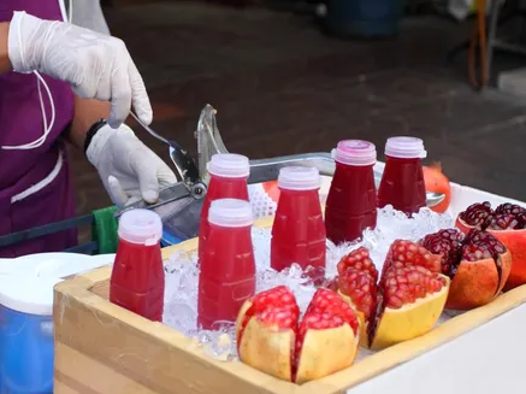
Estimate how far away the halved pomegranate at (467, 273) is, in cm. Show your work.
Opposite edges: (424, 248), (506, 248)
Real span ≈ 11.1 cm
Span in the image = 506 - 424 = 82 px
Focal length ≈ 970 px
Depth = focal length * real span / span in the image = 970 * 11.1 / 82 = 131.3 cm
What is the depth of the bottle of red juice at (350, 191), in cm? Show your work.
Opposite edges: (354, 139), (349, 242)
Real span ≈ 15.2 cm
Span in the image = sqrt((354 - 349)^2 + (242 - 139)^2) = 103 px
Depth = focal length * real span / span in the image = 970 * 15.2 / 103 = 143.1 cm
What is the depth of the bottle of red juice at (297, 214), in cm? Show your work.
Opposite edges: (310, 166), (310, 276)
Real span ≈ 14.6 cm
Span in the image = 276 - 166 = 110 px
Depth = focal length * real span / span in the image = 970 * 14.6 / 110 = 128.7 cm
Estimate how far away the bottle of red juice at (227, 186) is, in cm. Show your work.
Opposite edges: (215, 154), (200, 260)
Real span ≈ 14.5 cm
Span in the image = sqrt((215 - 200)^2 + (260 - 154)^2) = 107 px
Depth = focal length * real span / span in the image = 970 * 14.5 / 107 = 131.4 cm
